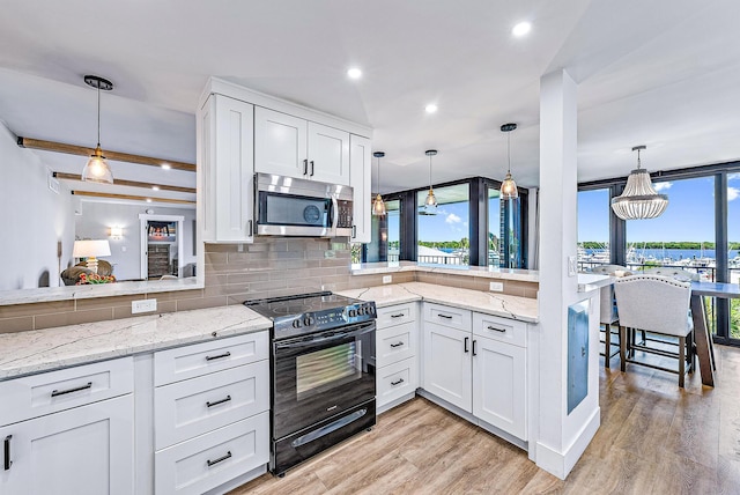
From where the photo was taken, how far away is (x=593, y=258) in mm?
5367

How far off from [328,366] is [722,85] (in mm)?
3296

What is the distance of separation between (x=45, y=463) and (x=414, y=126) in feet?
10.3

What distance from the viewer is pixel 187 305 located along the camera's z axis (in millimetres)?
2225

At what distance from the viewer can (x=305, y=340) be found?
6.56 feet

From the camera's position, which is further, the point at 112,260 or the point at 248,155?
the point at 112,260

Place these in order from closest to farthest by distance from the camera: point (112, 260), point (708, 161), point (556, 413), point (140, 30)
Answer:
point (140, 30) → point (556, 413) → point (708, 161) → point (112, 260)

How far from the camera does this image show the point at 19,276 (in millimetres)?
3213

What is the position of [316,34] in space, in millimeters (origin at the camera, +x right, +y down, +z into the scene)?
(-278, -1102, 1638)

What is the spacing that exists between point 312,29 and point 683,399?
160 inches

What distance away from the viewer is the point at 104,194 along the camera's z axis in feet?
23.6

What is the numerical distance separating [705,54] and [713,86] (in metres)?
0.61

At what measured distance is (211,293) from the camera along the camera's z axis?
2.33 m

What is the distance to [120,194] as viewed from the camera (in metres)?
7.32

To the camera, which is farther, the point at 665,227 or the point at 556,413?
the point at 665,227

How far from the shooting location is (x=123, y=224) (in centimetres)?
836

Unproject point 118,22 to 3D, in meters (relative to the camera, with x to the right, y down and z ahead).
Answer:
(-1.21, -1.08, 1.53)

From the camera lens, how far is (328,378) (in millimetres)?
2133

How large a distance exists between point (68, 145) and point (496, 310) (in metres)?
4.53

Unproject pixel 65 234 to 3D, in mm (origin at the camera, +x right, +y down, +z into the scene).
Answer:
(-5619, -245, 5848)

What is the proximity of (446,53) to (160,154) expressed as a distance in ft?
11.8

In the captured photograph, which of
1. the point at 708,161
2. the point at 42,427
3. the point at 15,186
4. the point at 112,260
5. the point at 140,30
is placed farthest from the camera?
the point at 112,260

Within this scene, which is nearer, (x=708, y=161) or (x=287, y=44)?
(x=287, y=44)
